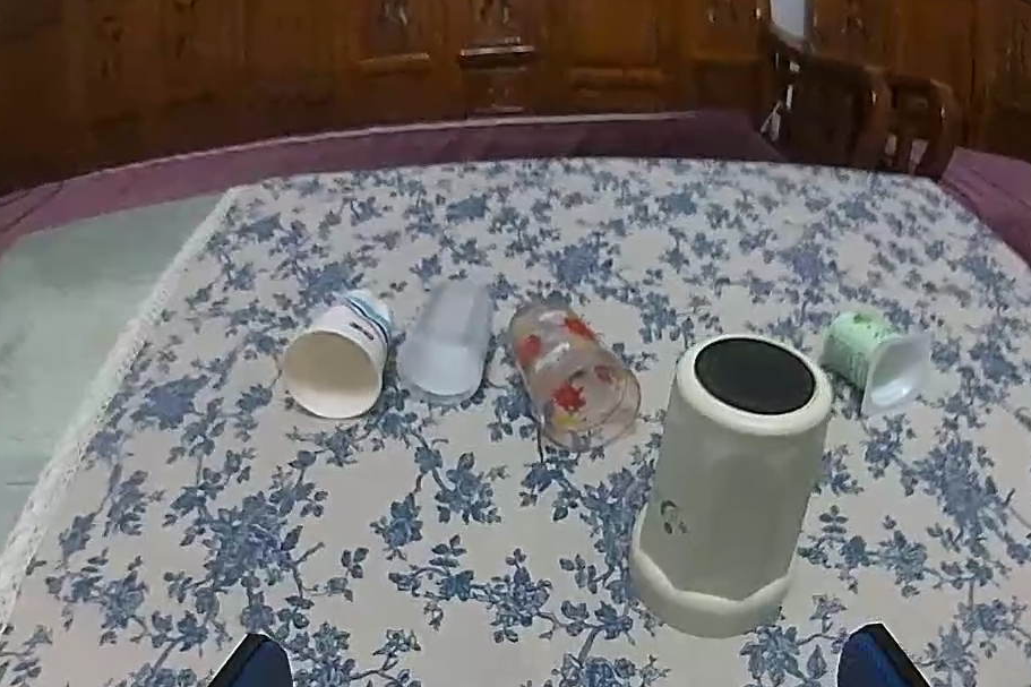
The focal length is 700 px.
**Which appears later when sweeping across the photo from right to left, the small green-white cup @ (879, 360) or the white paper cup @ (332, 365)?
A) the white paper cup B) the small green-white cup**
A) the white paper cup

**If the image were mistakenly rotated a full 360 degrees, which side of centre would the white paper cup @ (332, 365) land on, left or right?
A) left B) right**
A) left

